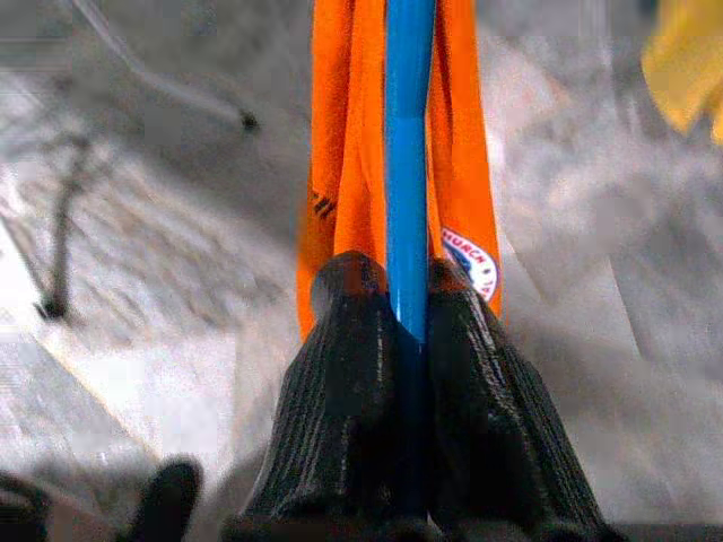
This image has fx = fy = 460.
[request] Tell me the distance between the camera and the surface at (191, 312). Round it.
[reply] 29in
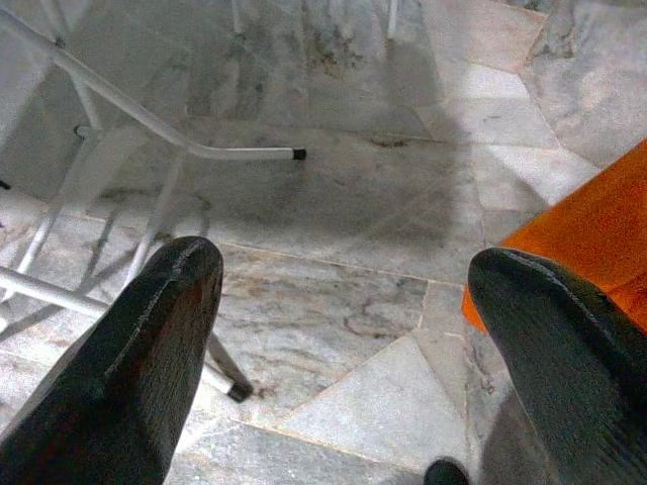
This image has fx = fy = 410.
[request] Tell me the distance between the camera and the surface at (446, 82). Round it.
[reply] 35in
